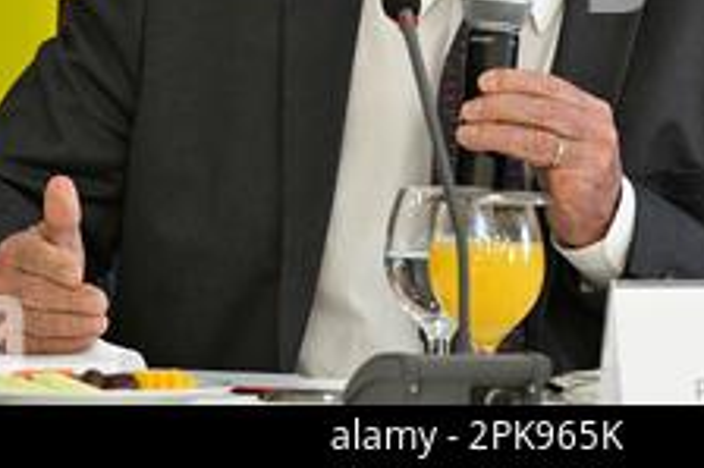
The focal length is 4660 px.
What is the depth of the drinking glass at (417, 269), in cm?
431.6
